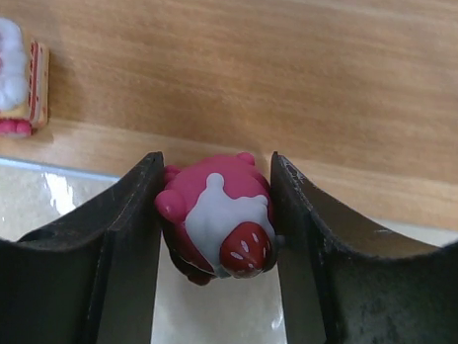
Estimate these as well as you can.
A gripper closing on the pink-and-white toy at (212,204) needs an opening of about 3 cm.
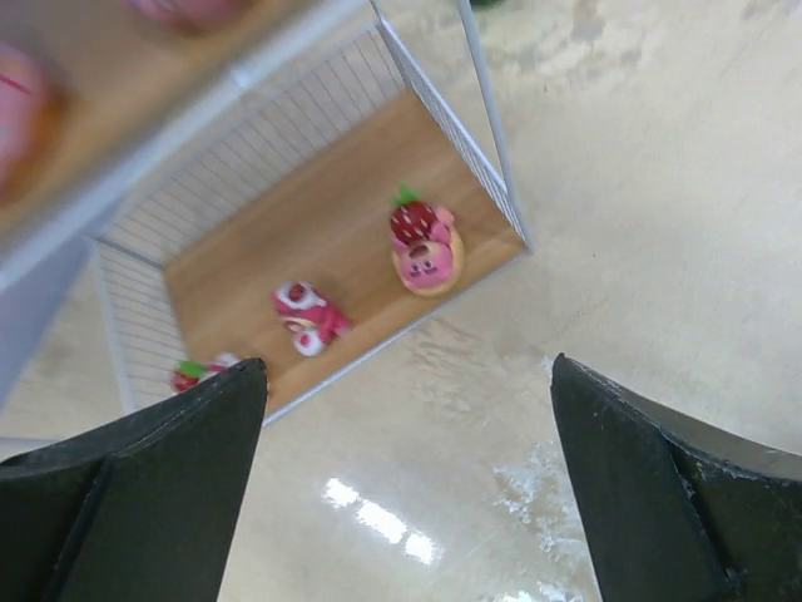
A gripper closing on the strawberry at (414,218) needs an opening of about 3 cm.
